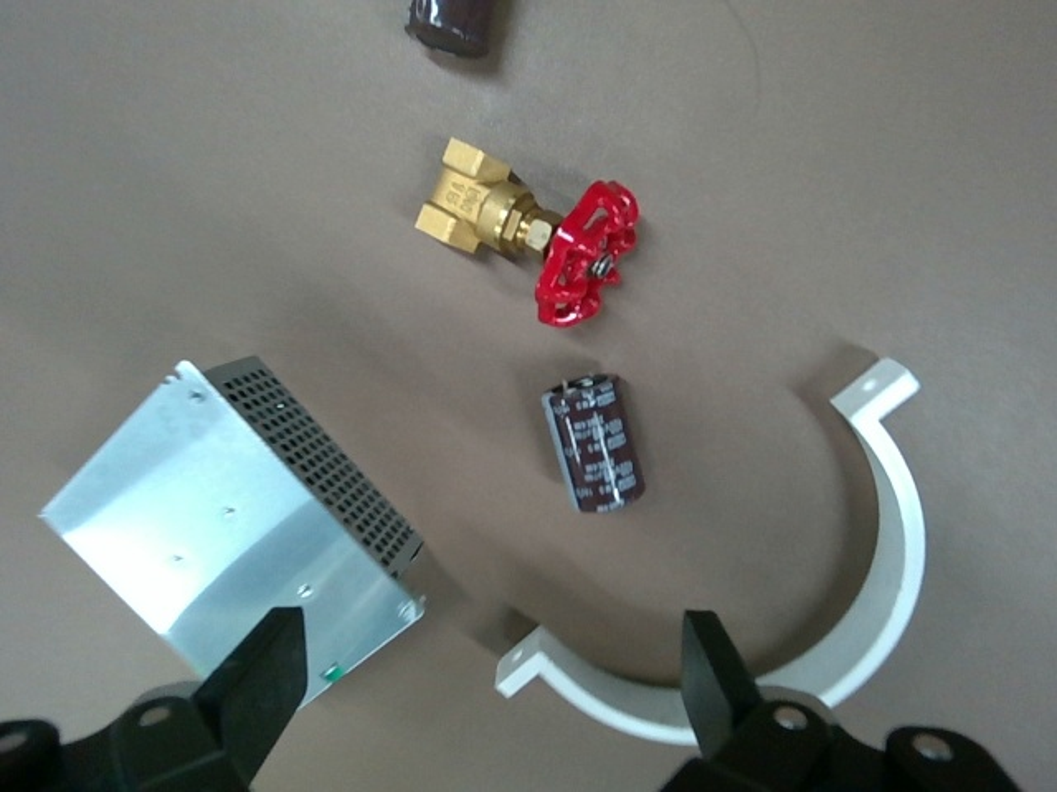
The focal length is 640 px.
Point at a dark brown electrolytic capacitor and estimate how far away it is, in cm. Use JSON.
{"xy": [450, 25], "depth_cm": 20.7}
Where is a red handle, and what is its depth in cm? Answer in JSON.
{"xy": [597, 235], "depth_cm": 20.3}
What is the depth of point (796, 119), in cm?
22.3
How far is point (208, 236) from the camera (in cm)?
25.9
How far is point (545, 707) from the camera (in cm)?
29.1
